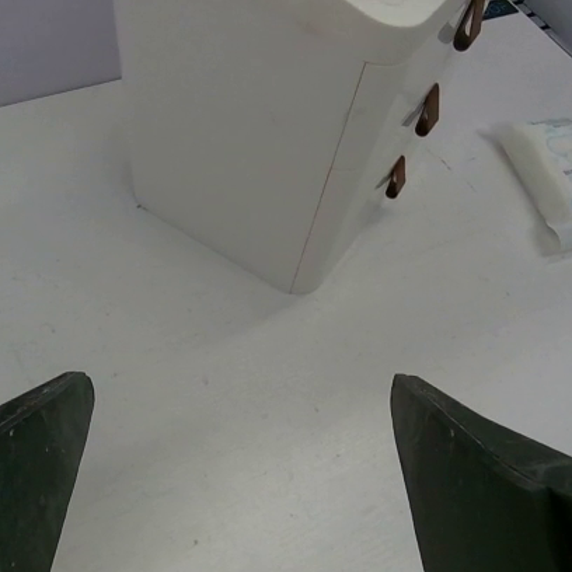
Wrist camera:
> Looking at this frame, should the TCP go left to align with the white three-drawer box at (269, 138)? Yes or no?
no
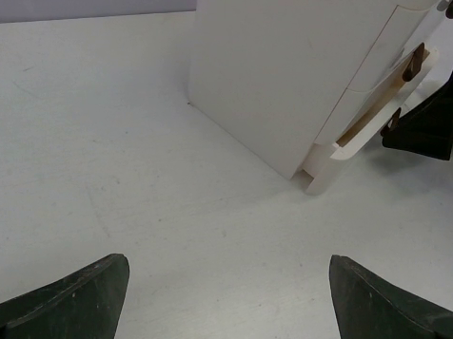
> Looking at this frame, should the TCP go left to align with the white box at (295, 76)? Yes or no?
no
